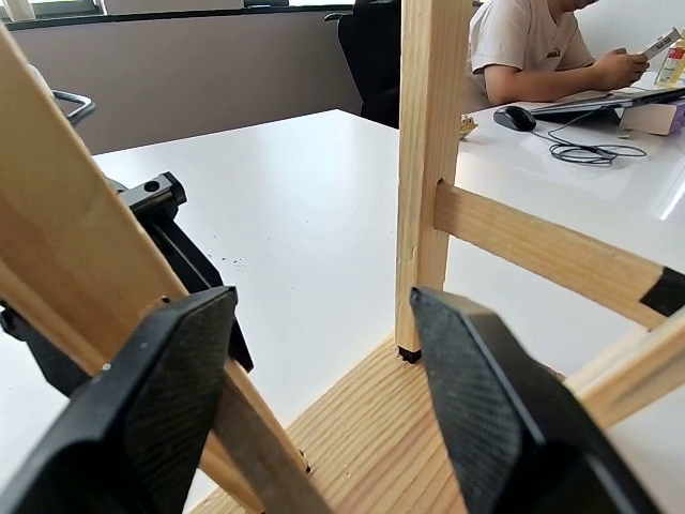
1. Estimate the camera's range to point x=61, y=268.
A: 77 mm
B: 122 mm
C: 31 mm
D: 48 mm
A
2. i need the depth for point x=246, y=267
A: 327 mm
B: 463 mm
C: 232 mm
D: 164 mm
A
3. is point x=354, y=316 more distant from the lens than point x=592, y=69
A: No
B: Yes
A
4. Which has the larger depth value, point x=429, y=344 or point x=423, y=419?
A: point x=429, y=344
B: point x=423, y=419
B
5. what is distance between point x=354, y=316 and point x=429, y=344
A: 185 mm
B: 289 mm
A
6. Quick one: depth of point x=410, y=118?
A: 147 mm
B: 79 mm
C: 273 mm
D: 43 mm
A
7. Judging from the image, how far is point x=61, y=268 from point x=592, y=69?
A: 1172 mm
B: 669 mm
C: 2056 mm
A
